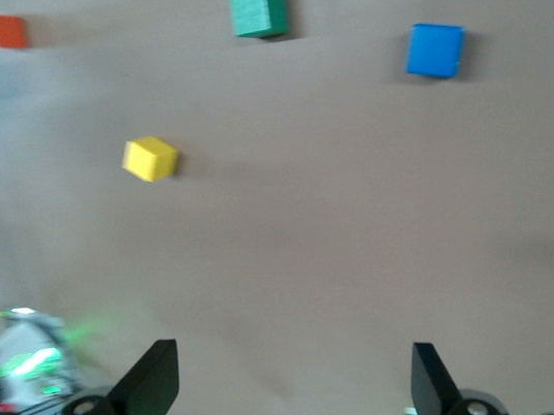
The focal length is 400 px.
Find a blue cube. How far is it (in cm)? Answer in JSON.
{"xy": [436, 44], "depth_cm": 41.2}
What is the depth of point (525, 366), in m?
0.537
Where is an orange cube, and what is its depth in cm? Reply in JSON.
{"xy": [9, 35], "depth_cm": 66.1}
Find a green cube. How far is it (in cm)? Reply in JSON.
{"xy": [259, 13], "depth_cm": 47.0}
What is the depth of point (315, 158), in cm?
55.6
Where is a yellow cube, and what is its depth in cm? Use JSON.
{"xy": [150, 158], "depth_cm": 60.0}
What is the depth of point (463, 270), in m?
0.527
